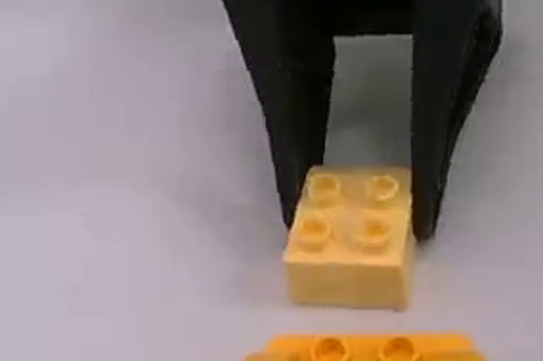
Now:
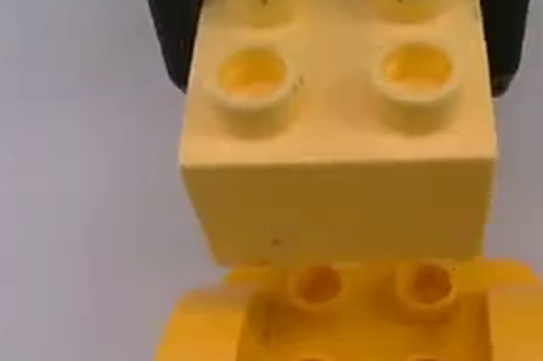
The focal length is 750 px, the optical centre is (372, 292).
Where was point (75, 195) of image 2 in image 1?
[154, 283]
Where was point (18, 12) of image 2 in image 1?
[102, 139]
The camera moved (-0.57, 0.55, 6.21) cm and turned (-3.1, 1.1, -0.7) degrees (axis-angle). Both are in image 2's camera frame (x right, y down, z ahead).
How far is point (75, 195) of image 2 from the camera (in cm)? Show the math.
In image 1: (154, 283)
Lens distortion: small
Without the rotation = (154, 283) rotated by (3.1, -1.1, 0.7) degrees = (138, 239)
Disparity in x = 138 - 75 = 63 px
Pixels from centre = 138 - 372 = -234 px
Depth = (focal length × move right - pixels from centre × move ahead) / disparity = (750 × (-0.57) - (-234) × 6.21) / 63 = (-427.5 - (-1453.14)) / 63 = 1025.64 / 63 = 16.3 cm
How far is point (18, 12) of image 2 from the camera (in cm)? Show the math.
In image 1: (102, 139)
Lens distortion: small
Without the rotation = (102, 139) rotated by (3.1, -1.1, 0.7) degrees = (84, 91)
Disparity in y = 91 - 12 = 79 px
Pixels from centre = 91 - 292 = -201 px
Depth = (focal length × move down - pixels from centre × move ahead) / disparity = (750 × 0.55 - (-201) × 6.21) / 79 = (412.5 - (-1248.21)) / 79 = 1660.71 / 79 = 21.0 cm
